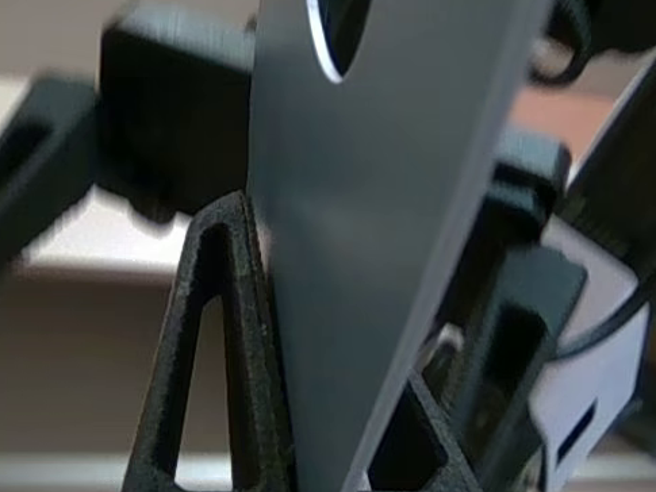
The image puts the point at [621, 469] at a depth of 1.49 m.
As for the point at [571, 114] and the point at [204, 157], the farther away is the point at [571, 114].
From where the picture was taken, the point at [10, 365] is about 1.22 m away.
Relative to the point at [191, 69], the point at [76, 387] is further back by 1.02 m.
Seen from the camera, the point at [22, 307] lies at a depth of 1.33 m.
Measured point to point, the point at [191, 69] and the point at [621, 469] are 1.43 m apart.
